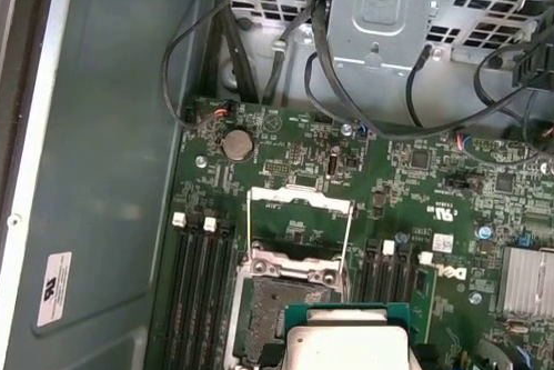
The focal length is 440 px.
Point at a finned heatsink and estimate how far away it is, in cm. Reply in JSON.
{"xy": [539, 283], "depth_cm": 28.0}
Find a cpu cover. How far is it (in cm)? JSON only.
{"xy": [300, 197], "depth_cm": 29.6}
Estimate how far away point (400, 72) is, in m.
0.223
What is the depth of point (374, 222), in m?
0.294
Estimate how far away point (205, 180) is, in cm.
29.8
